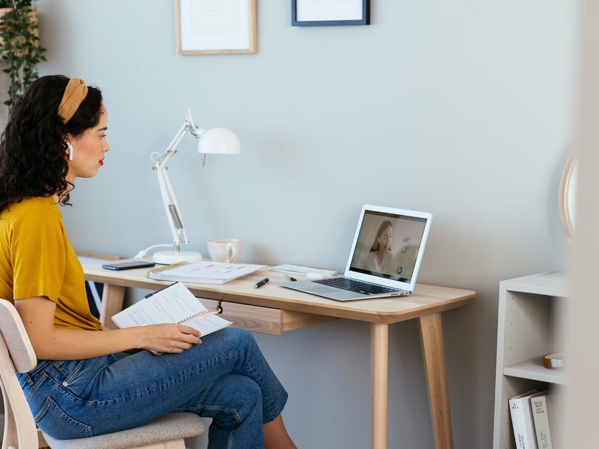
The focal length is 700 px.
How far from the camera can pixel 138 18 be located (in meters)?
2.74

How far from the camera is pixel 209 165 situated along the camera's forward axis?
2.63 metres

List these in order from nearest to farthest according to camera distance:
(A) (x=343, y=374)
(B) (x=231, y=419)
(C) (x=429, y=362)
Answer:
(B) (x=231, y=419), (C) (x=429, y=362), (A) (x=343, y=374)

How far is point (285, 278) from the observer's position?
7.34ft

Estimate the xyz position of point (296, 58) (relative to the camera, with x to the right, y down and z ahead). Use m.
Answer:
(-0.01, -0.57, 2.39)

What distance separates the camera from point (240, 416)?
65.6 inches

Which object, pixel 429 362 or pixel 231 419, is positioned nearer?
pixel 231 419

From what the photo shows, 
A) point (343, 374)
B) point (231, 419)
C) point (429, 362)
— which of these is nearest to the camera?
point (231, 419)

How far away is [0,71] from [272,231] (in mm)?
1414

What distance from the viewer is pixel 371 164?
2.27 m

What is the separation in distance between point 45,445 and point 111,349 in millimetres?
860

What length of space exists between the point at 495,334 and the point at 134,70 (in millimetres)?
1703

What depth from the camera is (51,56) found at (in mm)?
2969

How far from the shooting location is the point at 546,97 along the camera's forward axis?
196 centimetres

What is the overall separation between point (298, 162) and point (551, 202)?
0.86m

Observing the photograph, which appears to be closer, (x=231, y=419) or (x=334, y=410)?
(x=231, y=419)

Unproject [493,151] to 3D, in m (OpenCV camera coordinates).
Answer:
(0.56, -0.21, 2.05)

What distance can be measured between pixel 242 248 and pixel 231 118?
18.8 inches

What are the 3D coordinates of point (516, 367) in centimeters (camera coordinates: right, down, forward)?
(55, 37, 180)

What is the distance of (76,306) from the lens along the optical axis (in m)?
1.65

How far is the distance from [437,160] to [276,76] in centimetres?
67

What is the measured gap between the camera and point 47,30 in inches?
117

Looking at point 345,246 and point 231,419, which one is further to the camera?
point 345,246
